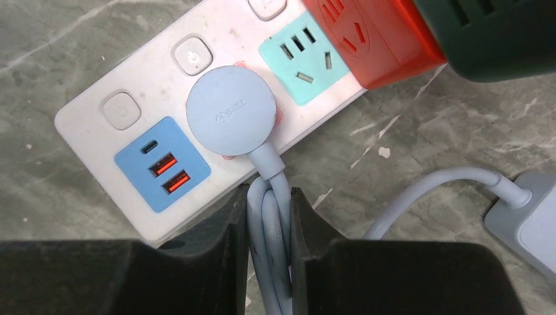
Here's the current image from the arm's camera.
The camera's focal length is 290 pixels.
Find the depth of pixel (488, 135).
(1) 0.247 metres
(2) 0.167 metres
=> 2
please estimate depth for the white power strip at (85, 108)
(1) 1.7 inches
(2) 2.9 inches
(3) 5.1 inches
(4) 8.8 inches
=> 3
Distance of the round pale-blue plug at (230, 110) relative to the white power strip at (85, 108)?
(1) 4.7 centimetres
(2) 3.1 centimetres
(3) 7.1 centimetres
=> 3
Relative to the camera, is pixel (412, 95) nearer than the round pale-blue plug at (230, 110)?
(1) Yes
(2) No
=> 2
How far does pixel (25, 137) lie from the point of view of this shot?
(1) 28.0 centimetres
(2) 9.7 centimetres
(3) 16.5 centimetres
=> 3
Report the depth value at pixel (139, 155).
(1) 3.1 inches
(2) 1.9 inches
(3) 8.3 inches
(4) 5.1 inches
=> 4
